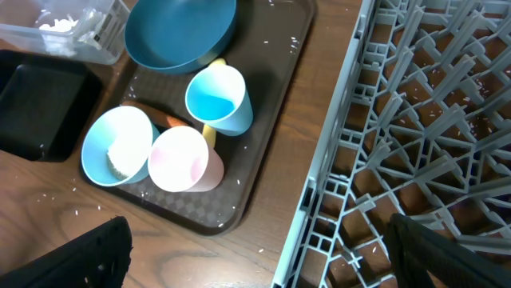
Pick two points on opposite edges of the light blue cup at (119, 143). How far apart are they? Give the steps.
Physical span ≈ 11.9 cm
Opposite edges: (108, 185), (130, 106)
Span in pixels = √((130 - 108)² + (185 - 106)²) = 82 px
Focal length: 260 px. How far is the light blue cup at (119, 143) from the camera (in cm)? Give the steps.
Depth = focal length · physical span / span in pixels = 260 · 11.9 / 82 = 37.7 cm
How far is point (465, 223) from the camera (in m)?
0.28
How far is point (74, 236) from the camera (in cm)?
39.9
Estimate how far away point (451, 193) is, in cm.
28.6
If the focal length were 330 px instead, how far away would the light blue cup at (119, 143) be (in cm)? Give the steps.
Depth = focal length · physical span / span in pixels = 330 · 11.9 / 82 = 47.9 cm
